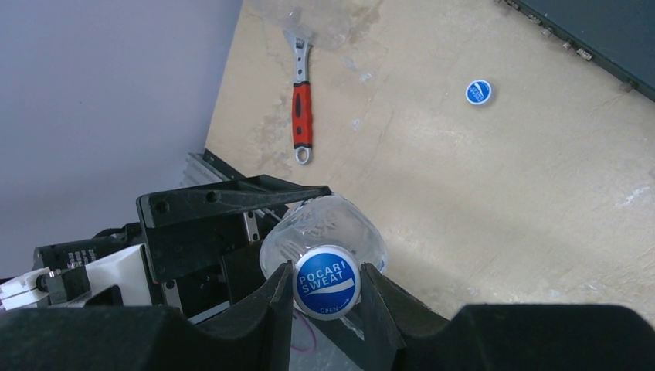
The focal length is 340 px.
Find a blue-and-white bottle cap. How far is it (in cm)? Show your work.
Pixel: (326, 273)
Edges: (326, 245), (326, 319)
Size in the image = 319 - 245 = 74 px
Physical size ≈ 2.9 cm
Distance = focal length * physical size / size in the image = 340 * 2.9 / 74 = 13.3 cm
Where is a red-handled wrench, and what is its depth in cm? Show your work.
Pixel: (301, 102)
Edges: (297, 36), (307, 162)
Size in the image = sqrt((307 - 297)^2 + (162 - 36)^2) = 126 px
Physical size ≈ 21.0 cm
Distance = focal length * physical size / size in the image = 340 * 21.0 / 126 = 56.7 cm
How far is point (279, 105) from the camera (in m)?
0.59
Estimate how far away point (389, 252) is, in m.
0.48
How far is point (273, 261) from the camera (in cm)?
19.2
